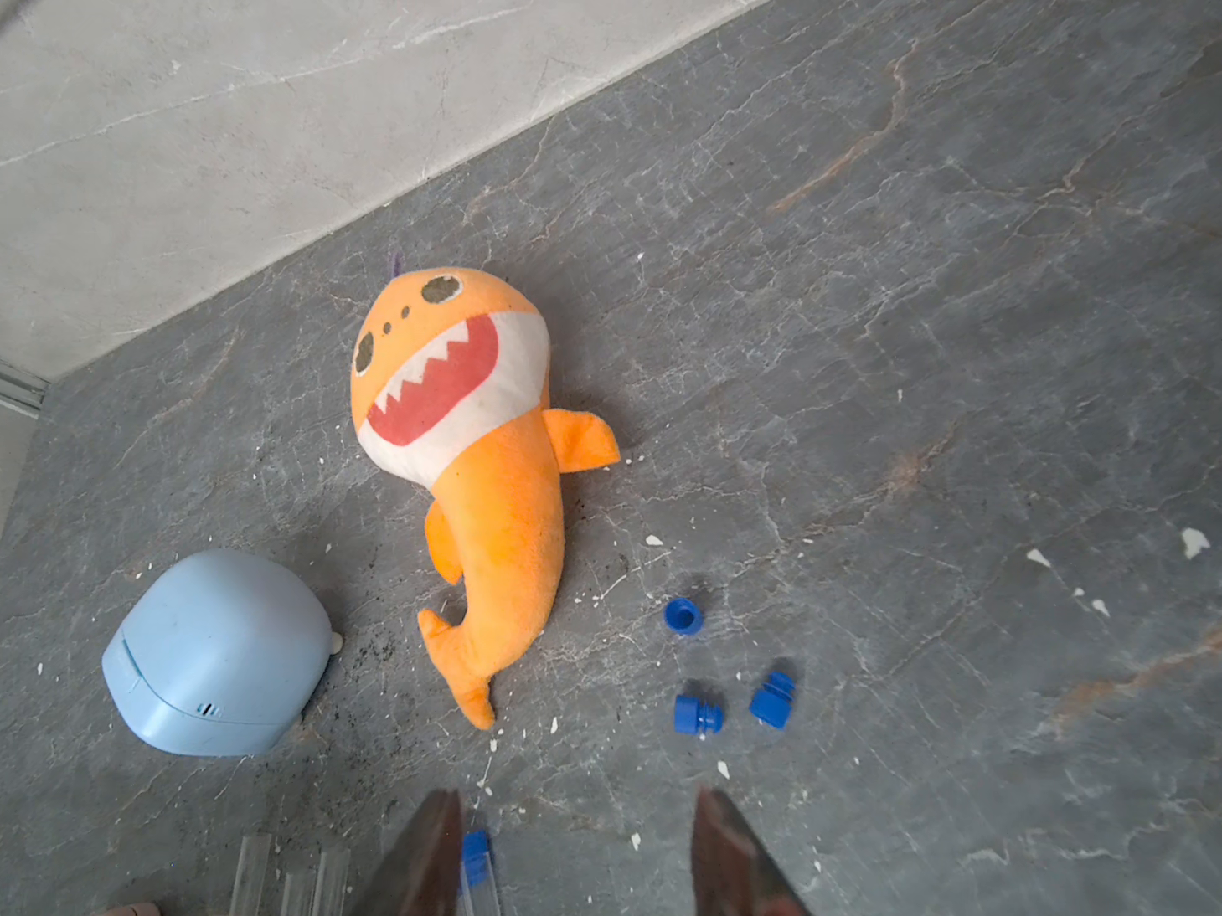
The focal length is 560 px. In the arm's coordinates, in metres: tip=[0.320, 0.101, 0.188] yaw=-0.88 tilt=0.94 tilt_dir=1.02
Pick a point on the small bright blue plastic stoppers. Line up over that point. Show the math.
Small bright blue plastic stoppers: at (696, 714)
Going straight down, the gripper lands at: (746, 777)
Offset right in the picture ≈ -0.017 m
Offset up in the picture ≈ 0.023 m
Picture right, in the arm's axes = (cos(yaw), sin(yaw)) = (cos(-0.88), sin(-0.88)) = (0.637, -0.771)
Picture up, in the arm's axes = (-sin(yaw), cos(yaw)) = (0.771, 0.637)
Move = offset right × picture right + offset up × picture up = -0.017 × (0.637, -0.771) + 0.023 × (0.771, 0.637) = (0.007, 0.028) m
Goal = tip + move = (0.320, 0.101) + (0.007, 0.028) = (0.327, 0.129) m
Distance to move = √(0.007² + 0.028²) = 0.029 m
Lined up already (within 0.02 m)? 0.029 ≥ 0.02, so no
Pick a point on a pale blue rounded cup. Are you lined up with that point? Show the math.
Pale blue rounded cup: at (215, 650)
Going straight down, the gripper lands at: (746, 777)
Offset right in the picture ≈ -0.244 m
Offset up in the picture ≈ 0.050 m
Picture right, in the arm's axes = (cos(yaw), sin(yaw)) = (cos(-0.88), sin(-0.88)) = (0.637, -0.771)
Picture up, in the arm's axes = (-sin(yaw), cos(yaw)) = (0.771, 0.637)
Move = offset right × picture right + offset up × picture up = -0.244 × (0.637, -0.771) + 0.050 × (0.771, 0.637) = (-0.117, 0.220) m
Goal = tip + move = (0.320, 0.101) + (-0.117, 0.220) = (0.203, 0.321) m
Distance to move = √((-0.117)² + 0.220²) = 0.249 m
Lined up (within 0.02 m)? 0.249 ≥ 0.02, so no
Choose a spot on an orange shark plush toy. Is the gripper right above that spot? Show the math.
Orange shark plush toy: at (494, 512)
Going straight down, the gripper lands at: (746, 777)
Offset right in the picture ≈ -0.097 m
Offset up in the picture ≈ 0.107 m
Picture right, in the arm's axes = (cos(yaw), sin(yaw)) = (cos(-0.88), sin(-0.88)) = (0.637, -0.771)
Picture up, in the arm's axes = (-sin(yaw), cos(yaw)) = (0.771, 0.637)
Move = offset right × picture right + offset up × picture up = -0.097 × (0.637, -0.771) + 0.107 × (0.771, 0.637) = (0.021, 0.143) m
Goal = tip + move = (0.320, 0.101) + (0.021, 0.143) = (0.341, 0.244) m
Distance to move = √(0.021² + 0.143²) = 0.145 m
Lined up (within 0.02 m)? 0.145 ≥ 0.02, so no
